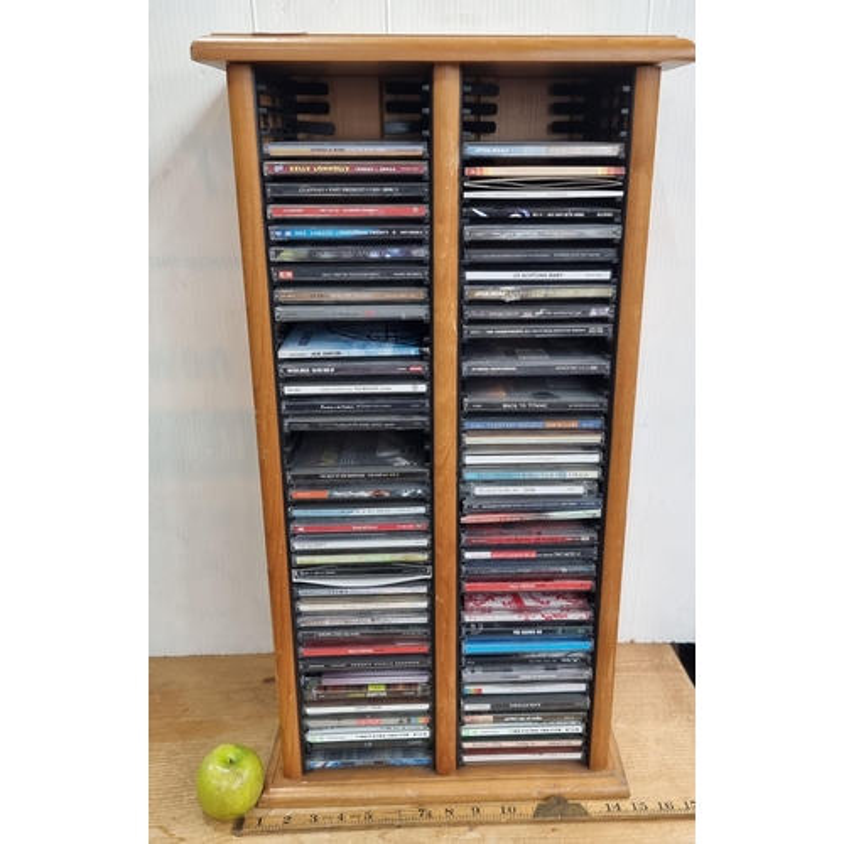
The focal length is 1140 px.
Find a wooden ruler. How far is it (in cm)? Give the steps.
Position in the image: (461, 814)
Endpoints: (235, 824), (694, 807)
Span in pixels = sqrt((694 - 235)^2 + (824 - 807)^2) = 459 px
True span ≈ 43.2 cm
Depth = focal length * true span / span in pixels = 1140 * 43.2 / 459 = 107.3 cm
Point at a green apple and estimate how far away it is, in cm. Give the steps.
Position in the image: (228, 782)
Endpoints: (215, 817), (243, 745)
Span in pixels = sqrt((243 - 215)^2 + (817 - 745)^2) = 77 px
True span ≈ 7.3 cm
Depth = focal length * true span / span in pixels = 1140 * 7.3 / 77 = 108.1 cm
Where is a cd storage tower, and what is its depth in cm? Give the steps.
Position in the image: (434, 385)
Endpoints: (441, 797), (448, 41)
Span in pixels = sqrt((448 - 441)^2 + (797 - 41)^2) = 756 px
True span ≈ 67.6 cm
Depth = focal length * true span / span in pixels = 1140 * 67.6 / 756 = 101.9 cm
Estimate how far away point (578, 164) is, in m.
0.97
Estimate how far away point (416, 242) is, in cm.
97.0
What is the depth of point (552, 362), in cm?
100.3
